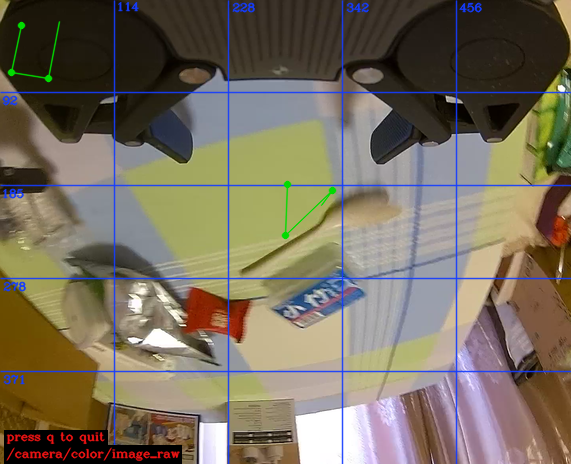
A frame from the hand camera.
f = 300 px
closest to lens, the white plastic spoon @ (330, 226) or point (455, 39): Point (455, 39)
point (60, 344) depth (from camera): 31 cm
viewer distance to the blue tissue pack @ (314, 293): 25 cm
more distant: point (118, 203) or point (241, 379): Point (241, 379)
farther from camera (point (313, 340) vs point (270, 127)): Point (313, 340)
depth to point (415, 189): 22 cm
